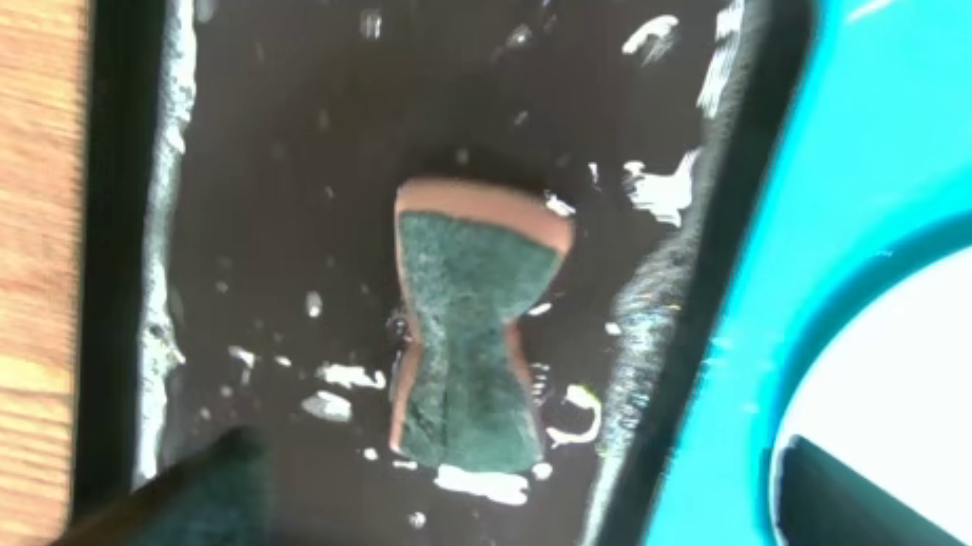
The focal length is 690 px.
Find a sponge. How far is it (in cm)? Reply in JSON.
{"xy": [483, 241], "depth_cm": 20.3}
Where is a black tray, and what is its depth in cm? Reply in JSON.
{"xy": [100, 479], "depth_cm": 23.6}
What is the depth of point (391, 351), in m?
0.241
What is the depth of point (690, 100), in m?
0.213
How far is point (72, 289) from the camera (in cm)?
24.5
